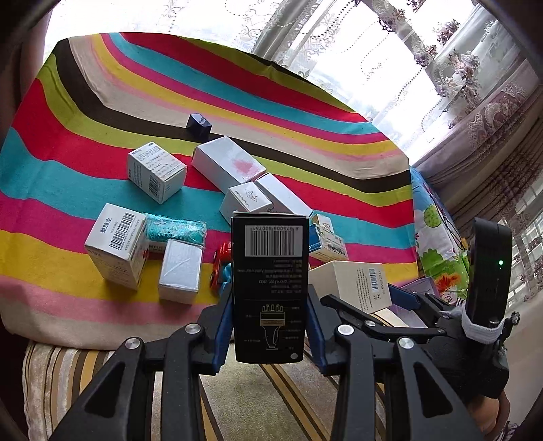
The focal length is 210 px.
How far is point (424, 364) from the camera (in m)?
0.049
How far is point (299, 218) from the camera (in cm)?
10.0
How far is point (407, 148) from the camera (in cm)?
78.3
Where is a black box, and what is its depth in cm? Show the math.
Location: (270, 244)
Opposite edges: (233, 287), (307, 288)
Span in pixels = √((307 − 233)² + (288 − 287)²) = 74 px
Real span ≈ 3.7 cm
Distance = focal length × real span ÷ span in pixels = 210 × 3.7 ÷ 74 = 10.5 cm
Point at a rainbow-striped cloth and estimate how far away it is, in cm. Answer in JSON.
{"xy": [285, 115], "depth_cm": 52.9}
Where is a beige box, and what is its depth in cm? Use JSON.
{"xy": [115, 244], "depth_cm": 11.4}
